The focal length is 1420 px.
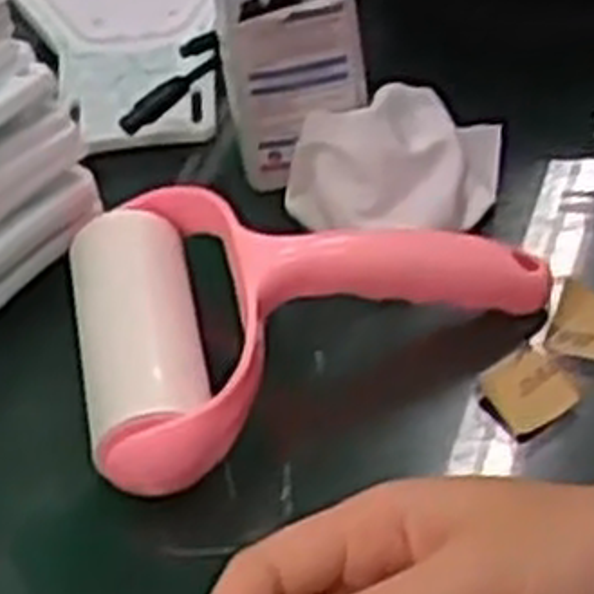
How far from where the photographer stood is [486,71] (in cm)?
61.1

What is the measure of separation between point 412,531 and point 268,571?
36mm

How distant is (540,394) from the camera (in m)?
0.515

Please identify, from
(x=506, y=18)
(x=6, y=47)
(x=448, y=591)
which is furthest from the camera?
(x=506, y=18)

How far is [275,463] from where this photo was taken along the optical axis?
1.753 ft

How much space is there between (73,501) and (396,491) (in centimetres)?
32.0

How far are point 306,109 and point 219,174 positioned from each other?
7.3 centimetres

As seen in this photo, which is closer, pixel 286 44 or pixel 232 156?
pixel 286 44

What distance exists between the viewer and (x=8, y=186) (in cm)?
53.4

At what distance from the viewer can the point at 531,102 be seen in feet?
2.035

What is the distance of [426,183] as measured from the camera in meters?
0.558

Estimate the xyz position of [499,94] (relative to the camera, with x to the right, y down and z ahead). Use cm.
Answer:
(8.8, -8.8, 61.6)

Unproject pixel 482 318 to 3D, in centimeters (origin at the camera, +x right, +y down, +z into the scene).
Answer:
(7.1, 0.8, 53.9)

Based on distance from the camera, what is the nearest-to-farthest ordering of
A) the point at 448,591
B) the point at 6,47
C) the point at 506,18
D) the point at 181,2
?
the point at 448,591
the point at 6,47
the point at 506,18
the point at 181,2

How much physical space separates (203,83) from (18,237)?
0.116 m

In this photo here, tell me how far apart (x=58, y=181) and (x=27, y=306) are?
58 mm

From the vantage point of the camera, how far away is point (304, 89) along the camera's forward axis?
558mm

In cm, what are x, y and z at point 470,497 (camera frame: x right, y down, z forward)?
(4.2, 4.9, 34.4)

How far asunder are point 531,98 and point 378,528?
0.321 metres

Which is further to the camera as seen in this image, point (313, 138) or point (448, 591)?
point (313, 138)

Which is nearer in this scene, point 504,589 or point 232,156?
point 504,589

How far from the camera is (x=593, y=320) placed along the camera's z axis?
1.751ft

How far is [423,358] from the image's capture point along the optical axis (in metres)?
0.542
